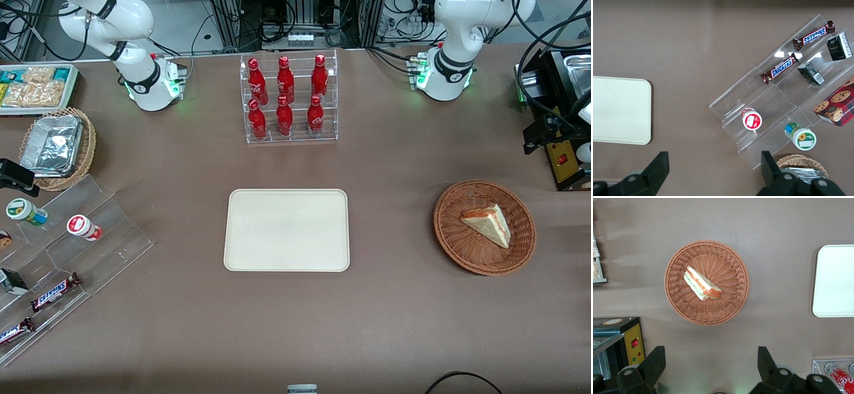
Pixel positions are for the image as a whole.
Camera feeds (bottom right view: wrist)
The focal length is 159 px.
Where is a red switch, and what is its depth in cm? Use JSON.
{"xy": [635, 343], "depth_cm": 58.8}
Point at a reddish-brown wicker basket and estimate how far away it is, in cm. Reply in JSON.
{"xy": [731, 267], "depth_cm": 57.0}
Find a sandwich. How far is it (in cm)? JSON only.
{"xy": [701, 283], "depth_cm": 48.9}
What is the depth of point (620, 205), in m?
0.55
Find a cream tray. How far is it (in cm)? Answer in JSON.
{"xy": [836, 279], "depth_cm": 57.8}
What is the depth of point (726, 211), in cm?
54.4
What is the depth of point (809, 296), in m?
0.60
